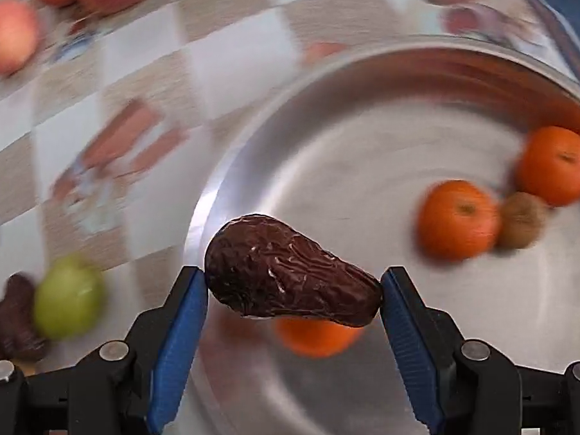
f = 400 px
Prompt: After a quarter turn counterclockwise, is the bigger green fruit at column 72, row 290 above or below the dark brown wrinkly fruit at column 264, row 270?
Response: Below

Prompt: If something is placed just left of the small tan fruit at column 525, row 213 in the picture, is it on the side of the small tan fruit at column 525, row 213 that faces the dark brown wrinkly fruit at column 264, row 270?
Response: Yes

Prompt: As a shutter curtain closes across the frame starting from the left, which is hidden last, the small tan fruit at column 525, row 213 or the bigger green fruit at column 72, row 290?
Response: The small tan fruit

Prompt: To drag a selection box from the center of the bigger green fruit at column 72, row 290 to the center of the small tan fruit at column 525, row 213 in top-origin pixel coordinates, would the y displacement be negative or positive?
Response: Negative

Prompt: If a horizontal line sweeps up the photo from its bottom edge, which would it touch first, the bigger green fruit at column 72, row 290 or the small tan fruit at column 525, row 213?
Response: The bigger green fruit

Prompt: Suppose both were swapped for identical balls at the same spots. Which ball would appear larger, the dark brown wrinkly fruit at column 264, row 270 or the bigger green fruit at column 72, row 290?
Response: The dark brown wrinkly fruit

